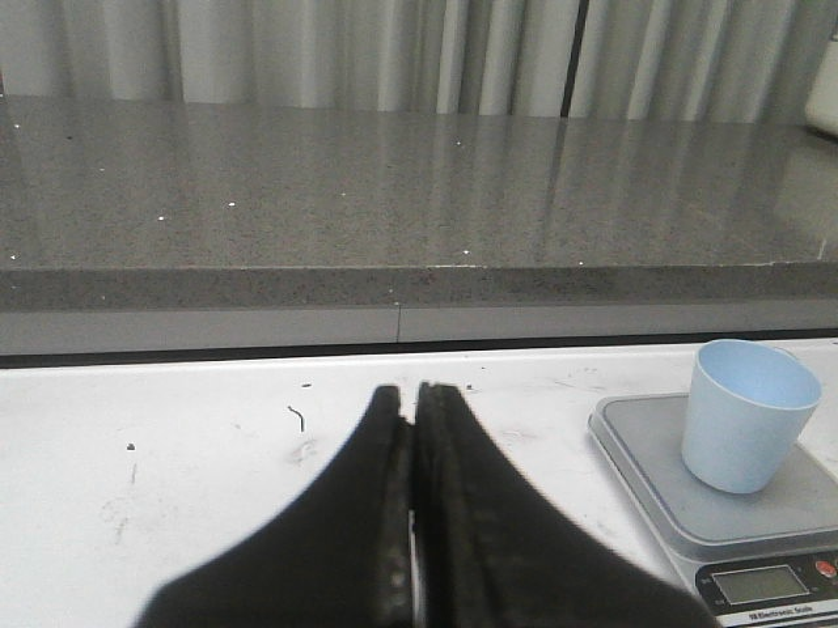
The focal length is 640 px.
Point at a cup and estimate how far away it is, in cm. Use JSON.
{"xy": [731, 438], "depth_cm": 40.5}
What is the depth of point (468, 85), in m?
1.20
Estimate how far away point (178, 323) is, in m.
0.58
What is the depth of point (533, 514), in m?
0.07
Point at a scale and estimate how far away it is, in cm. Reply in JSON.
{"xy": [754, 555], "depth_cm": 40.4}
